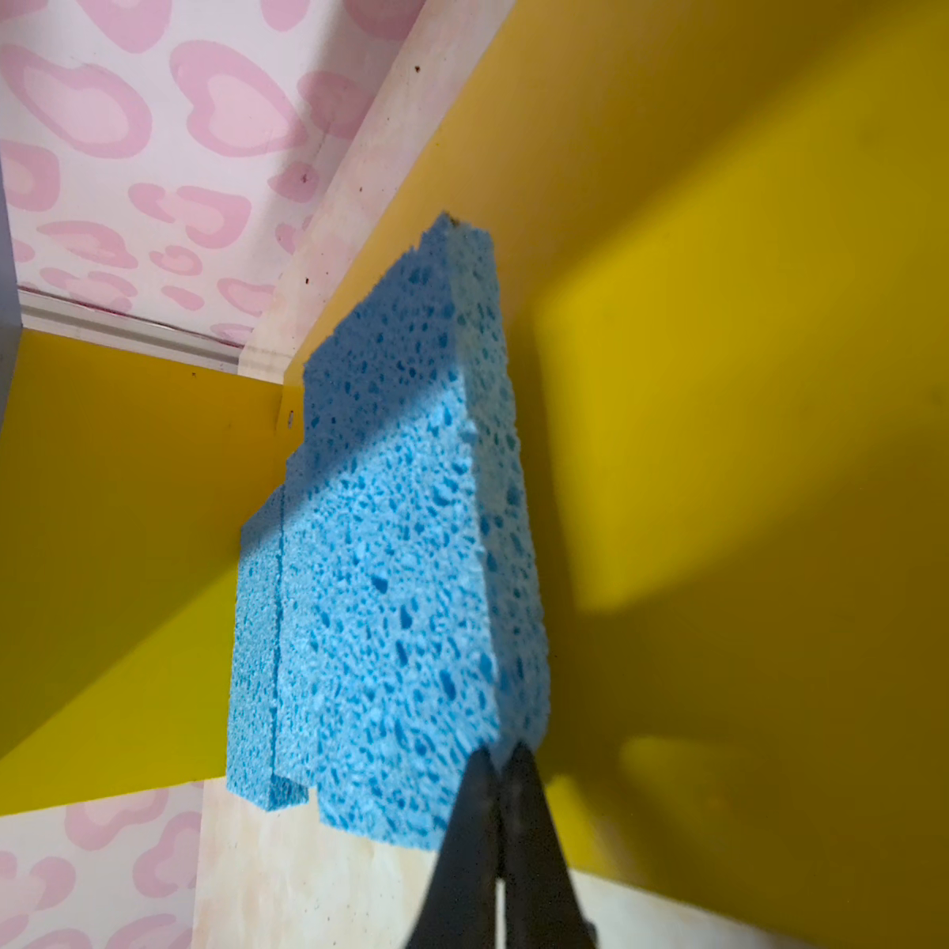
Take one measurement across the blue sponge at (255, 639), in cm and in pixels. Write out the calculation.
Real size ≈ 12.9 cm
Edges: (246, 524), (269, 809)
Apparent size = √((269 − 246)² + (809 − 524)²) = 286 px
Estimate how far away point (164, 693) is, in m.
0.249
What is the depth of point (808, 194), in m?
0.078
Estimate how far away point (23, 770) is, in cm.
21.4
